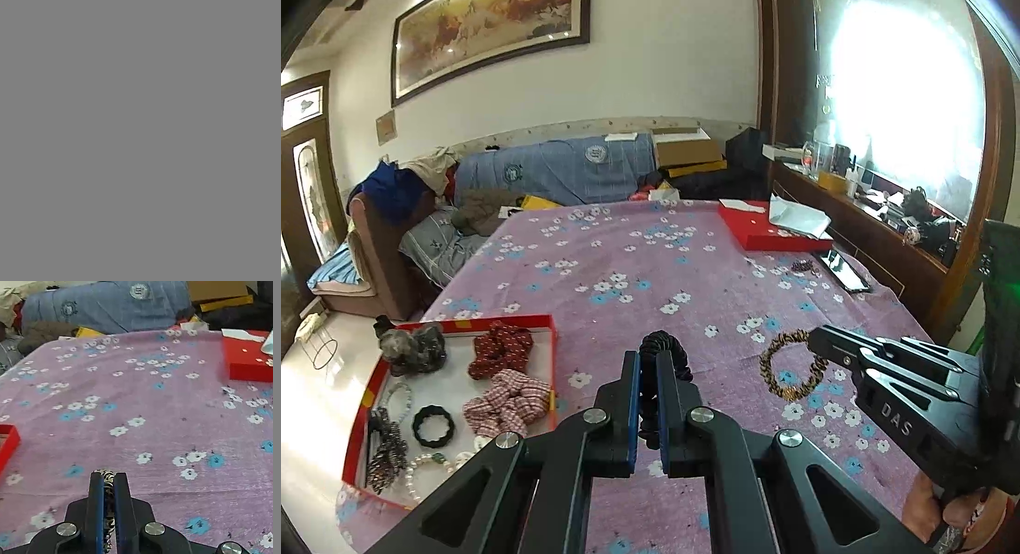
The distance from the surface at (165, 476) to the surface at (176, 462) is 2.7 cm.
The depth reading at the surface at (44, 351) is 73.9 cm.
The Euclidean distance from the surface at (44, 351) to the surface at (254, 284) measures 159.3 cm.
